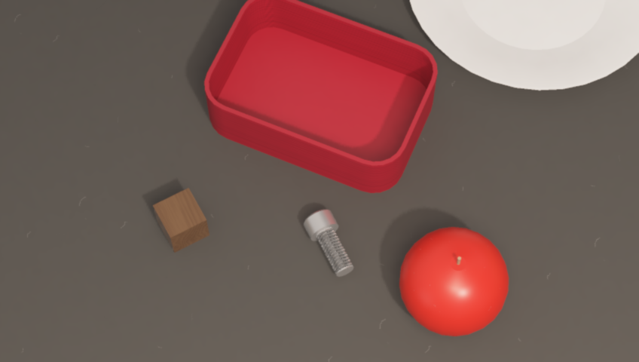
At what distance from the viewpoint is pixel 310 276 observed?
111.6cm

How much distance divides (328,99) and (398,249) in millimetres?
147

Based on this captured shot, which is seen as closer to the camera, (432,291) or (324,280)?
(432,291)

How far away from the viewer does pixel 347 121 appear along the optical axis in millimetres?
1171

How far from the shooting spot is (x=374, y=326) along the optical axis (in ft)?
3.602

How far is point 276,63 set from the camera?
119.4cm

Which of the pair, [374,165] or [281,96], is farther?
[281,96]

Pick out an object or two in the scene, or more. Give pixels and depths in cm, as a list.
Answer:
- bin (321, 92): 118.3 cm

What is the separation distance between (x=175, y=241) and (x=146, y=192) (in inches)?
2.46

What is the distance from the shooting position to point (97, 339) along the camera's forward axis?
1.094 m

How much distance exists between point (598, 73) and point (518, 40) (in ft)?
0.255

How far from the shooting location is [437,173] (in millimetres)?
1154

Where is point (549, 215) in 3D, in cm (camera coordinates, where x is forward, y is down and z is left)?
(113.8, 2.8, -18.9)

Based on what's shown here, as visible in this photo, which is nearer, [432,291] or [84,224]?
[432,291]

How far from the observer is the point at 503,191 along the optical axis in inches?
45.15

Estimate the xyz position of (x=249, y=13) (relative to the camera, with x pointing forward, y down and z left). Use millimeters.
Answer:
(1172, -141, 60)

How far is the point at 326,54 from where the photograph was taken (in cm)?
119.8

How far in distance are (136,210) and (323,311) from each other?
0.581 feet
